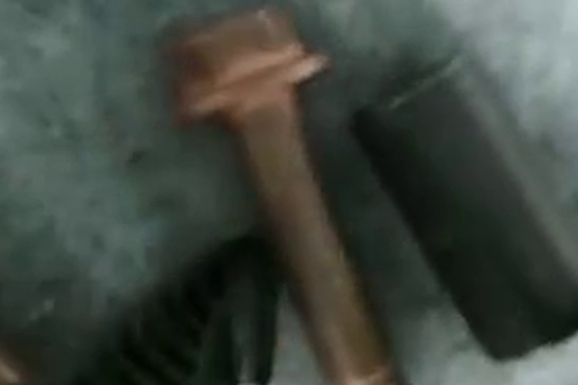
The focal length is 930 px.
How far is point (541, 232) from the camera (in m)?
0.109
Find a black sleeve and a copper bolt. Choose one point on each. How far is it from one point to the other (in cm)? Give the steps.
Black sleeve: pixel (475, 197), depth ~ 10.7 cm
Copper bolt: pixel (301, 212), depth ~ 10.8 cm
Difference across the image ~ 2.0 cm
Depth difference = 10.8 - 10.7 = 0.1 cm
Distance = sqrt(difference across the image**2 + depth difference**2) = sqrt(2.0**2 + 0.1**2) = 2.0 cm
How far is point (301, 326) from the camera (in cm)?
11.6
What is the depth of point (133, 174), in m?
0.115
